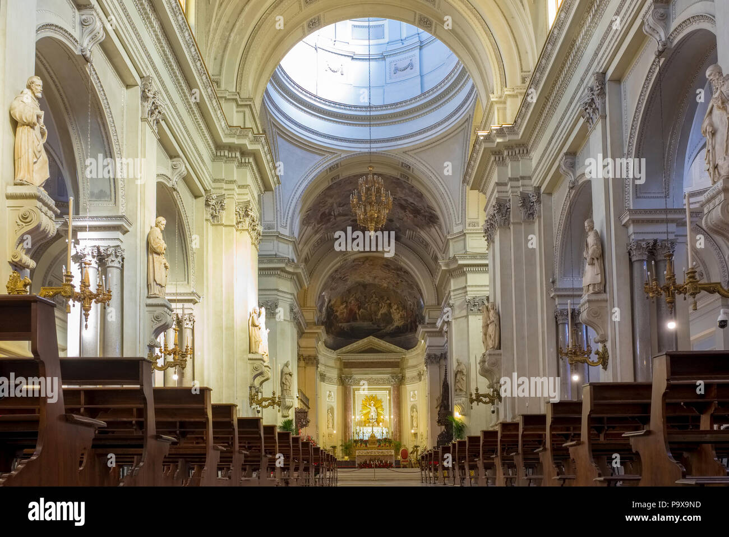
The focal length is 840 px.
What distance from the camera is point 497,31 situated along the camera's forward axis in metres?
18.8

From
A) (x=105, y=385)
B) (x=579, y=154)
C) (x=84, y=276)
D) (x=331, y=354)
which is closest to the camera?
(x=105, y=385)

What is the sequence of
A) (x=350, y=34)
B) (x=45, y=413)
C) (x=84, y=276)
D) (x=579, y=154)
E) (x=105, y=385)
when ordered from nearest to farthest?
1. (x=45, y=413)
2. (x=105, y=385)
3. (x=84, y=276)
4. (x=579, y=154)
5. (x=350, y=34)

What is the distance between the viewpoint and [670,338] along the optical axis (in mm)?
10891

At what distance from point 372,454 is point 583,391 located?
31.2m

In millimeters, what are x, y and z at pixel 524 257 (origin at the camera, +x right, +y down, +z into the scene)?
(3373, -237, 17750)

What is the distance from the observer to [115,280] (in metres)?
11.3

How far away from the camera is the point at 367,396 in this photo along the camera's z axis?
45.1m

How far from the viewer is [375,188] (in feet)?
80.9

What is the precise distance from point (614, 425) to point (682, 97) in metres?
5.16

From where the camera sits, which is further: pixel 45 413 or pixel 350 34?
pixel 350 34

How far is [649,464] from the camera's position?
5.53 m

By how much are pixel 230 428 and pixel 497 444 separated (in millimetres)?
4216

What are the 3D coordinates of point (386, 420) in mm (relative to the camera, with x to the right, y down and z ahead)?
(1180, 8064, 44719)

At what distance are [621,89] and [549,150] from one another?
12.9 feet

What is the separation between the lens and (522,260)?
1783 cm

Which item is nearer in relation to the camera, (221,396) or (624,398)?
(624,398)

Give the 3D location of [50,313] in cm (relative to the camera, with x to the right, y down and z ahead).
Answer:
(-167, 24, 445)

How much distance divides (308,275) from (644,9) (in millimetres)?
28031

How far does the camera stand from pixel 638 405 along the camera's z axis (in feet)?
21.5

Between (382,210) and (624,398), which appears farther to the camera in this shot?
(382,210)

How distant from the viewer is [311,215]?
111ft

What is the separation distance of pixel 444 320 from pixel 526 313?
1329 cm
